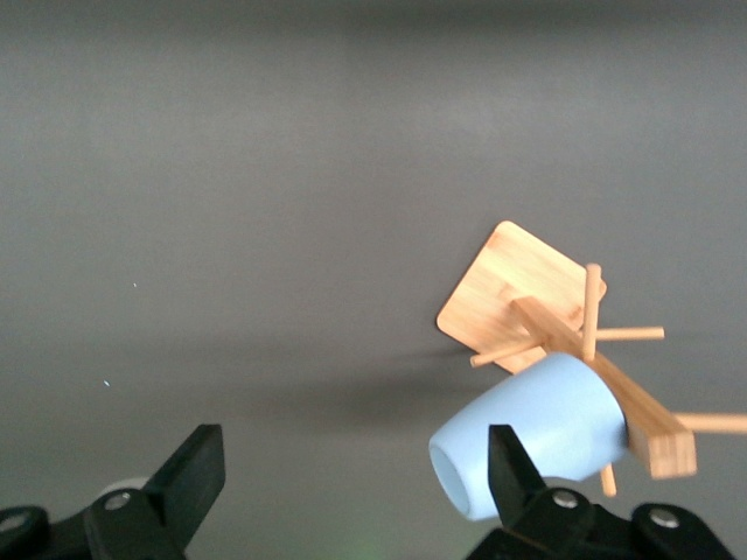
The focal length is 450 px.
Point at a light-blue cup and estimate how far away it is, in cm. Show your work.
Position in the image: (564, 414)
Edges: (496, 387), (548, 476)
Size in the image = sqrt((548 - 496)^2 + (476 - 387)^2) = 103 px
True size: about 6.1 cm
Depth = focal length * true size / size in the image = 450 * 6.1 / 103 = 26.7 cm
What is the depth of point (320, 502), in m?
0.64
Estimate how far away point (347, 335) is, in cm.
59.7
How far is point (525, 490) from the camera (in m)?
0.11
